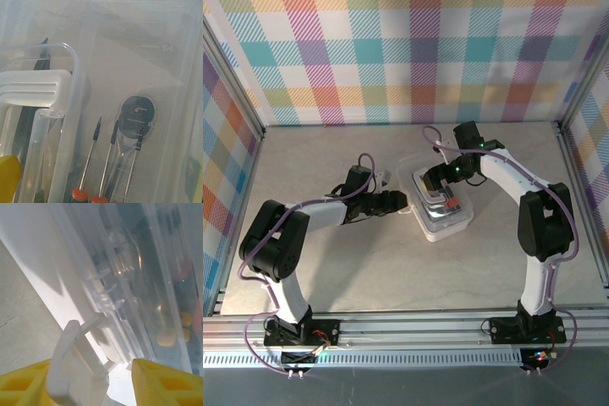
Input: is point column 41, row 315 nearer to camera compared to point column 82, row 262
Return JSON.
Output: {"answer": false}
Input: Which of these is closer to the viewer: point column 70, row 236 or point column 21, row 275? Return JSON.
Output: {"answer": "point column 70, row 236"}
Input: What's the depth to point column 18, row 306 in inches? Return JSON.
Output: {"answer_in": 4.9}
